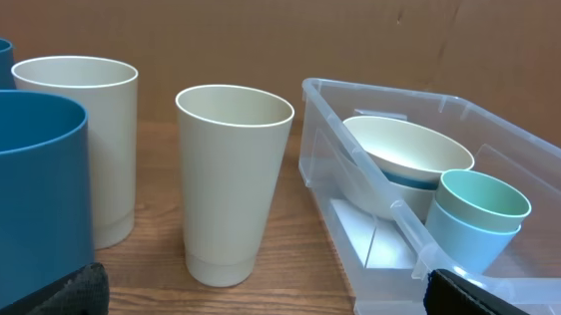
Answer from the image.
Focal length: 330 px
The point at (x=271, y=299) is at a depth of 292 millimeters.
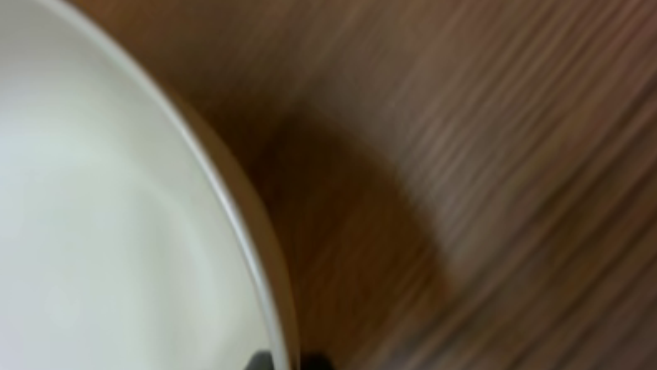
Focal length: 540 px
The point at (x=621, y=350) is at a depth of 168 millimeters.
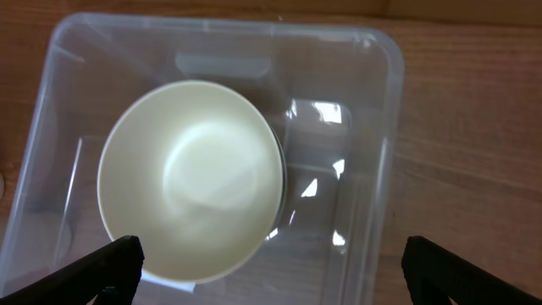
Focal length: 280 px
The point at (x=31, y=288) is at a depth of 61 millimeters.
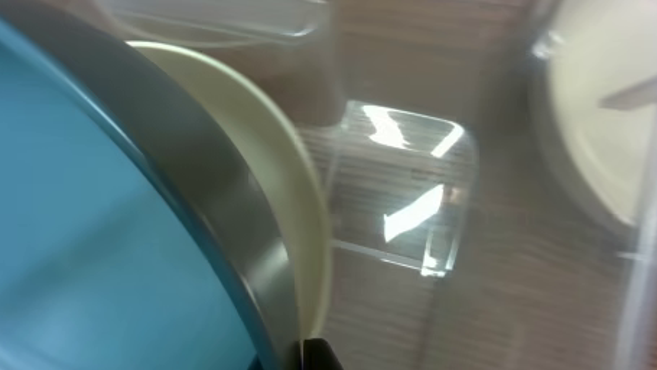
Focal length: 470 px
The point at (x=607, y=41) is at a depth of 247 millimeters.
